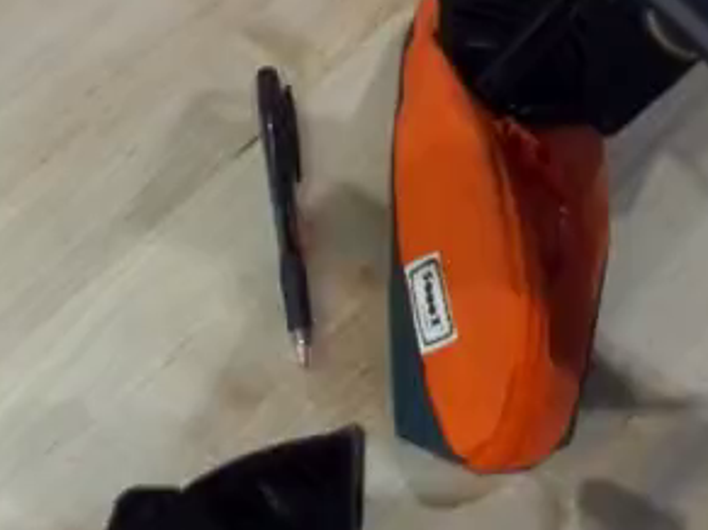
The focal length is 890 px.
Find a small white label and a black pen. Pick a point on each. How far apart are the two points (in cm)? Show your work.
Small white label: at (426, 275), depth: about 35.8 cm
Black pen: at (273, 96), depth: about 40.5 cm
Difference across the image: about 11.1 cm
Depth difference = 40.5 - 35.8 = 4.7 cm
Total distance = sqrt(difference across the image^2 + depth difference^2) = sqrt(11.1^2 + 4.7^2) = 12.1 cm
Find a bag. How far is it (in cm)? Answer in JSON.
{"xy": [497, 181], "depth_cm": 32.5}
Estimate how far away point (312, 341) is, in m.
0.39
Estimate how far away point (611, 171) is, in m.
0.42
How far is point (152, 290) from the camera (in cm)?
39.1
